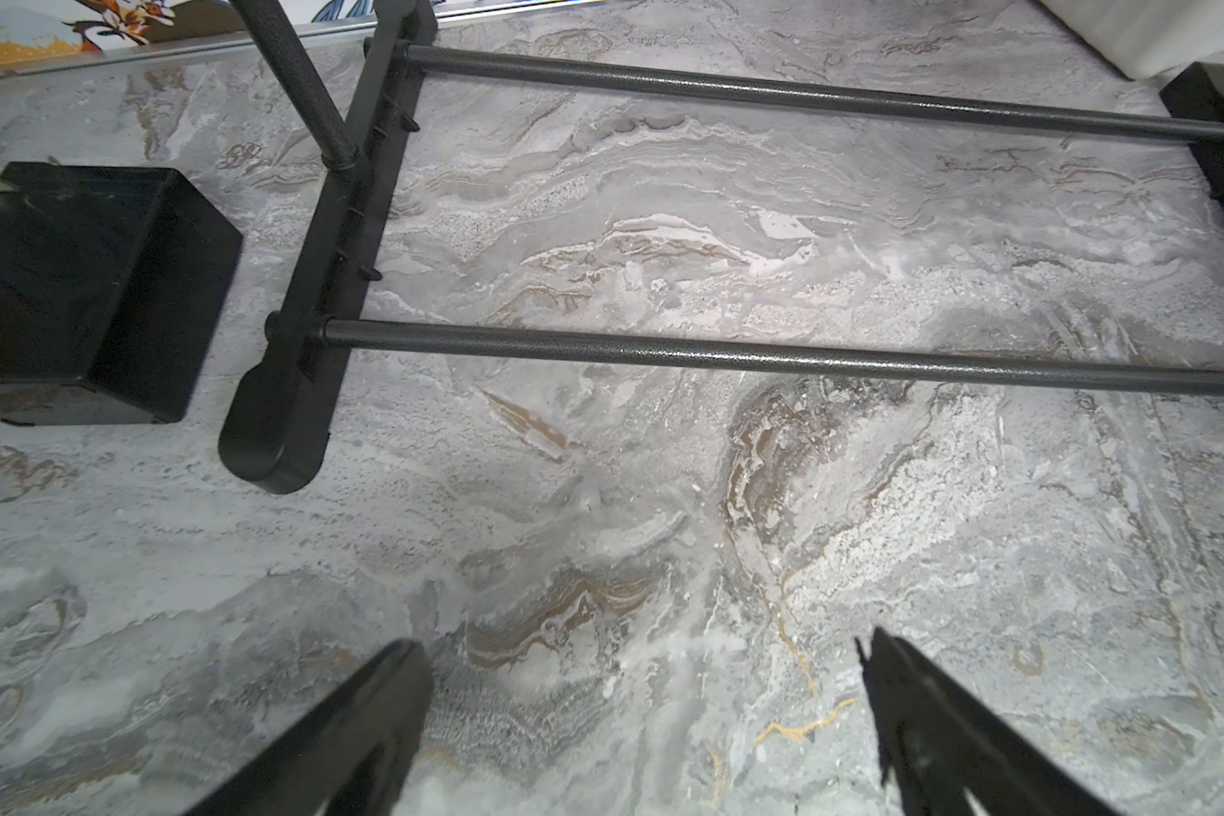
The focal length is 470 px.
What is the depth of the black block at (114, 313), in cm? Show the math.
Actual size ≈ 10.5 cm
Endpoints: (114, 167), (114, 423)
Size in the image = 423 − 167 = 256 px
Distance from the camera = focal length × actual size ÷ size in the image = 470 × 10.5 ÷ 256 = 19.3 cm
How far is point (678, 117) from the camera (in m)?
0.314
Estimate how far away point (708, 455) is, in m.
0.228
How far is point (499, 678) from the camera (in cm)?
18.7
